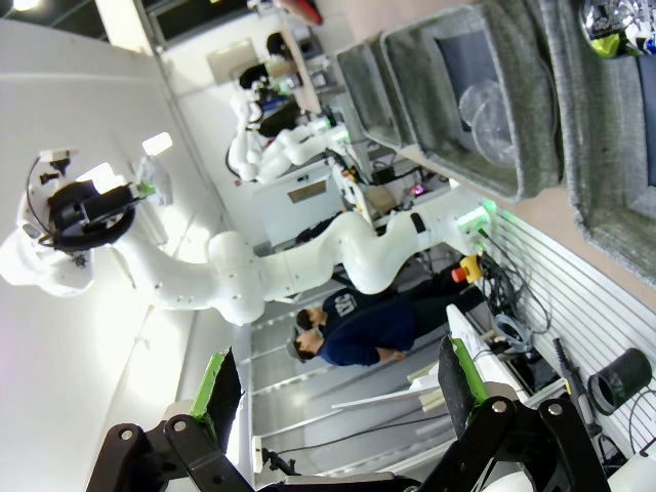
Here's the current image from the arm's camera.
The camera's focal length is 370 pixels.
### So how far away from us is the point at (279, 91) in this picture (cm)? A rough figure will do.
252 cm

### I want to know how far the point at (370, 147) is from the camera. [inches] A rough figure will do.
91 in

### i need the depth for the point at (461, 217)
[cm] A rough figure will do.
91 cm

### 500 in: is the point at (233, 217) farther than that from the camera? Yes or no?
No

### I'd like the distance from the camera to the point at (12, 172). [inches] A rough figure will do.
64 in

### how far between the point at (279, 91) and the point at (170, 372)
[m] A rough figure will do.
2.30 m

